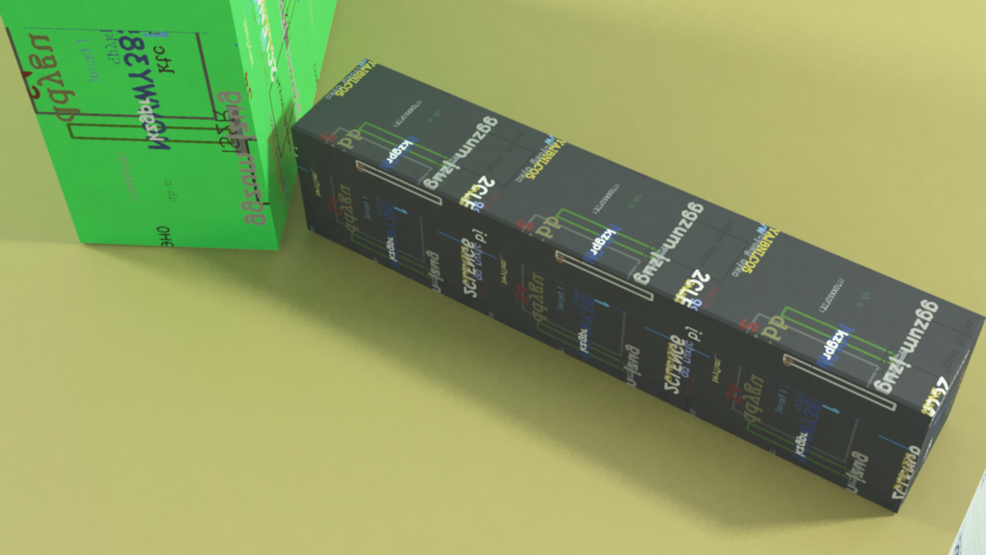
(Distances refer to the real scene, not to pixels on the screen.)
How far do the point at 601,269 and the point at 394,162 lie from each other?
2.75 inches

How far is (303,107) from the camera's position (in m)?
0.46

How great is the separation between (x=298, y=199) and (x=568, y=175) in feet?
0.34

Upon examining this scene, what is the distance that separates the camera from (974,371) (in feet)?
1.31

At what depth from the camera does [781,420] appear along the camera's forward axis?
36.8 centimetres

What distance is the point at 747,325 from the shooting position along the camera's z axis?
35.4 cm

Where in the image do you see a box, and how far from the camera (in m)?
[639,279], 0.364 m

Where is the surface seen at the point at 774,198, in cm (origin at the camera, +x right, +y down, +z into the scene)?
(9.0, -2.5, 44.6)

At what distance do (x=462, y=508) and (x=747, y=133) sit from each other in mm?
172

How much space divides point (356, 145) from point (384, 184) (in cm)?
1.4

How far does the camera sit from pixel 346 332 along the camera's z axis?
0.41m

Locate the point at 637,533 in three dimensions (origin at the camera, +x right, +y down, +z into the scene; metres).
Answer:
(0.038, 0.067, 0.365)

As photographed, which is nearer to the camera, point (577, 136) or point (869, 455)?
point (869, 455)

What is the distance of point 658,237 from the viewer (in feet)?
1.23

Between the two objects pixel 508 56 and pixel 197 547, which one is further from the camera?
pixel 508 56

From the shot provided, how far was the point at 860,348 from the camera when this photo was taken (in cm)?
34.8

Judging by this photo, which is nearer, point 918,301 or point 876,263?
point 918,301

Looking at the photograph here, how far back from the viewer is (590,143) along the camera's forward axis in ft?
1.52
